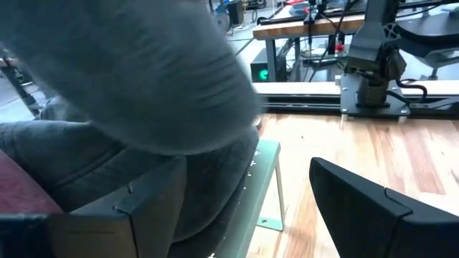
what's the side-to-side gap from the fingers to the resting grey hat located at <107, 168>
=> left by 8.6 cm
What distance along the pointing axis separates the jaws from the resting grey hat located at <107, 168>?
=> 2.8 cm
